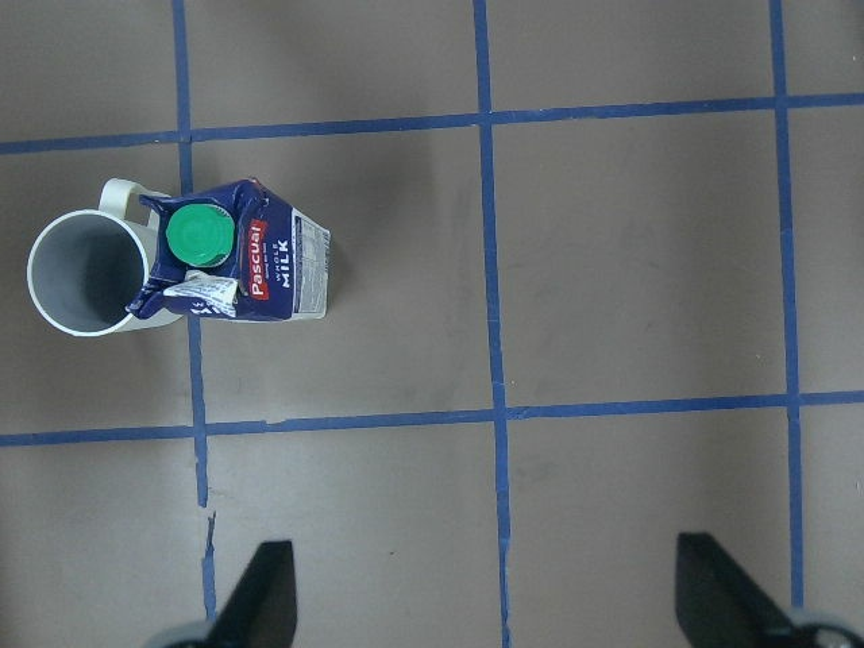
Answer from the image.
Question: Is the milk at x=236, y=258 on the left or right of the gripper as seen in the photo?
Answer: With respect to the fingers, the milk at x=236, y=258 is located on the left.

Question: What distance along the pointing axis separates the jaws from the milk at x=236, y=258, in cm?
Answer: Projected onto the approach axis, the distance from the fingertips to the milk at x=236, y=258 comes to 16.5 cm.

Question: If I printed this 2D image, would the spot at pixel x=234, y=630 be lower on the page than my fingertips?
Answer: Yes.

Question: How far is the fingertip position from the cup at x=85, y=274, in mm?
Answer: The cup at x=85, y=274 is located 421 mm from the end effector's fingertips.

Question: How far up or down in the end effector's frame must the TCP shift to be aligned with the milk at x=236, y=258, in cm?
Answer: The up/down offset of the milk at x=236, y=258 from the tool axis, in the gripper's frame, is 7.3 cm up.

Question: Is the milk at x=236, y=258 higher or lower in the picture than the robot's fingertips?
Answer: In the picture, the milk at x=236, y=258 appears higher than the robot's fingertips.

